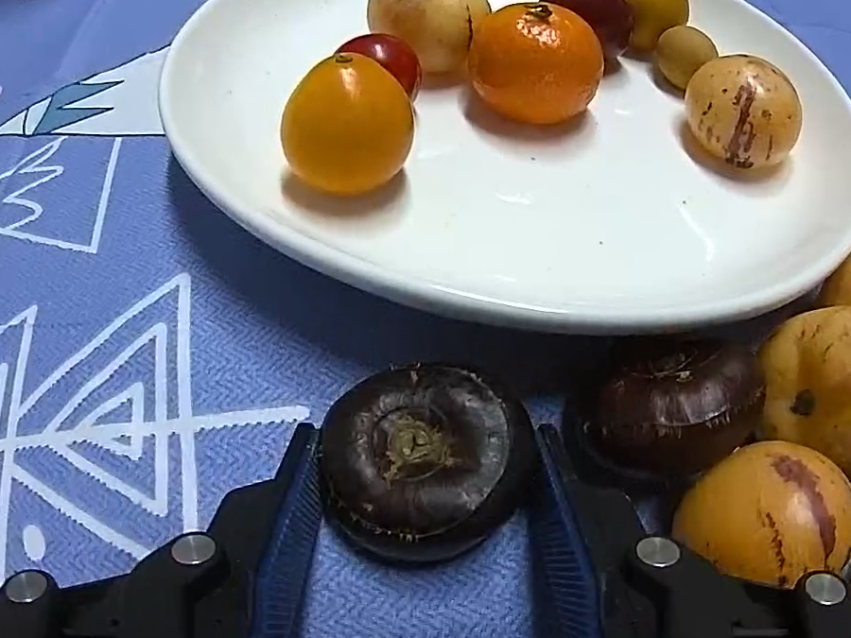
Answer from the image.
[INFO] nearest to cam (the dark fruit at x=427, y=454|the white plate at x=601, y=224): the dark fruit
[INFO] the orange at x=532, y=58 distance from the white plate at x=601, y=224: 2.2 inches
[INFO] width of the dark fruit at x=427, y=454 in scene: 1.6 inches
